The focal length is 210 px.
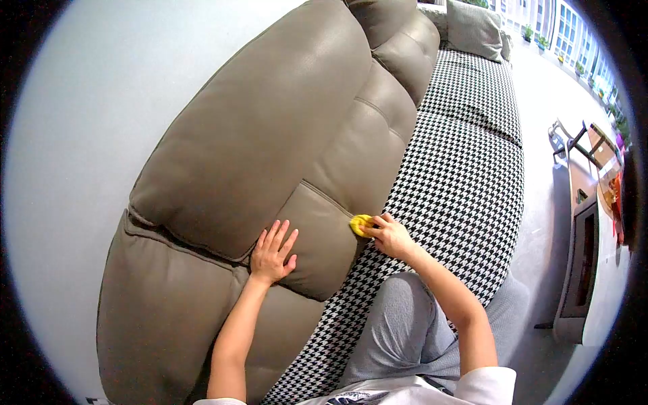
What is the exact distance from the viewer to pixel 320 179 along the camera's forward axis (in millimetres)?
501

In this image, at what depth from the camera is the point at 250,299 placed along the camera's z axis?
1.383ft

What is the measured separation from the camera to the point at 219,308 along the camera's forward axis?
1.198 ft

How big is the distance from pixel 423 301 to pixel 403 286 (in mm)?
62

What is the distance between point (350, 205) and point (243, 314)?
382 mm

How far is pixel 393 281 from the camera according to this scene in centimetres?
44.3

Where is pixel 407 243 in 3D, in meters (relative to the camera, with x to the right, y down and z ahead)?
(0.211, 0.105, 0.463)

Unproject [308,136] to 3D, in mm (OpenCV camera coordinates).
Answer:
(-25, -143, 459)

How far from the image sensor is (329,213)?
527mm

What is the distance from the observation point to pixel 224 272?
0.427 meters

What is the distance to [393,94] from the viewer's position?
0.600 meters

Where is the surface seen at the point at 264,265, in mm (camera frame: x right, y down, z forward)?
(-130, 153, 458)

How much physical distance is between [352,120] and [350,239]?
1.046ft

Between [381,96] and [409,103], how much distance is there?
16.0 cm

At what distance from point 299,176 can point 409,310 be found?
0.400 m

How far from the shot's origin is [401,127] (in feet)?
2.018

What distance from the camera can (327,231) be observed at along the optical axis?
53.7 centimetres

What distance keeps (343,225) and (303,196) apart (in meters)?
0.136
